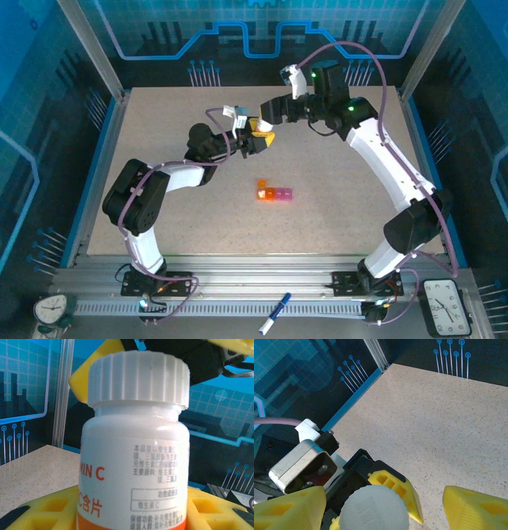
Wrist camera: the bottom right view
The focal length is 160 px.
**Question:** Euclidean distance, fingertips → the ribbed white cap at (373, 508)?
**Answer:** about 0.5 inches

